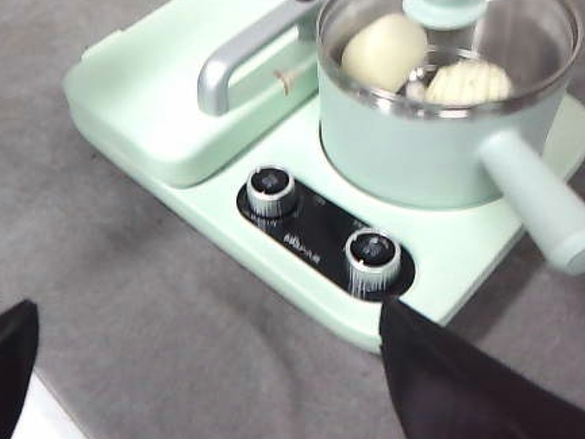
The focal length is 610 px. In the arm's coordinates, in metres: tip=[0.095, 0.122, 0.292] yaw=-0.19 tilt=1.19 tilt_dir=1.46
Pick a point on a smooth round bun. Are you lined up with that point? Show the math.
Smooth round bun: at (383, 50)
Where the gripper would land, going straight down: below the picture
Error right in the picture ≈ 0.092 m
Error up in the picture ≈ 0.290 m
Picture right, in the arm's axes = (cos(yaw), sin(yaw)) = (cos(-0.19), sin(-0.19)) = (0.982, -0.189)
Picture up, in the arm's axes = (-sin(yaw), cos(yaw)) = (0.189, 0.982)
Move = error right * picture right + error up * picture up = 0.092 * (0.982, -0.189) + 0.290 * (0.189, 0.982) = (0.145, 0.267) m
Goal = tip + move = (0.095, 0.122) + (0.145, 0.267) = (0.240, 0.389) m
Length of the move = sqrt(0.145^2 + 0.267^2) = 0.304 m
Lined up (within 0.02 m)? 0.304 >= 0.02, so no
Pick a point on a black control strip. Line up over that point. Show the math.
Black control strip: at (326, 230)
Where the gripper would land, going straight down: below the picture
Error right in the picture ≈ 0.039 m
Error up in the picture ≈ 0.198 m
Picture right, in the arm's axes = (cos(yaw), sin(yaw)) = (cos(-0.19), sin(-0.19)) = (0.982, -0.189)
Picture up, in the arm's axes = (-sin(yaw), cos(yaw)) = (0.189, 0.982)
Move = error right * picture right + error up * picture up = 0.039 * (0.982, -0.189) + 0.198 * (0.189, 0.982) = (0.076, 0.187) m
Goal = tip + move = (0.095, 0.122) + (0.076, 0.187) = (0.171, 0.309) m
Length of the move = sqrt(0.076^2 + 0.187^2) = 0.202 m
Already lined up (within 0.02 m)? 0.202 >= 0.02, so no
